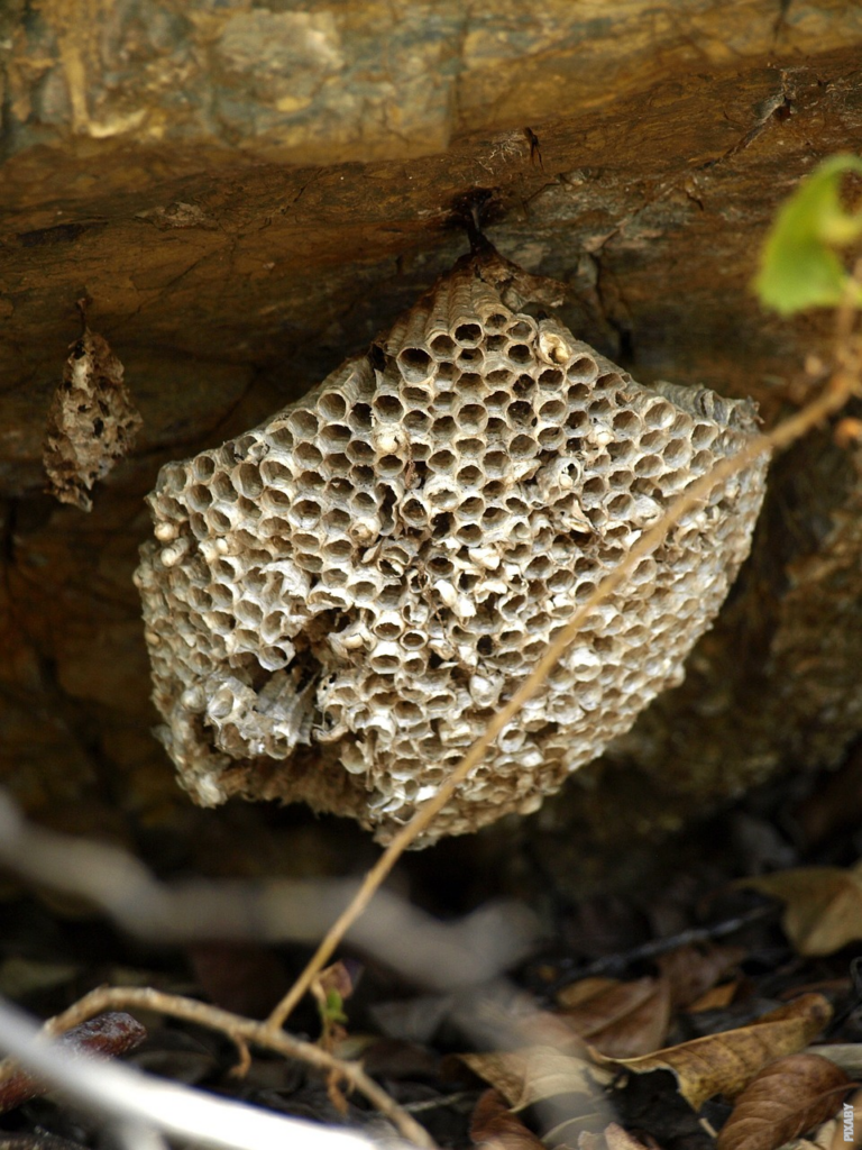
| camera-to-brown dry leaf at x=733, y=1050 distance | 0.332 m. |
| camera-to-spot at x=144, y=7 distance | 0.256 m. |
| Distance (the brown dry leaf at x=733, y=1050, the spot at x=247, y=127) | 0.210 m. |
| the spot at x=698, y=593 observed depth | 0.329 m. |
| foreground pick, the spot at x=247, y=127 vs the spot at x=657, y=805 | The spot at x=247, y=127. |
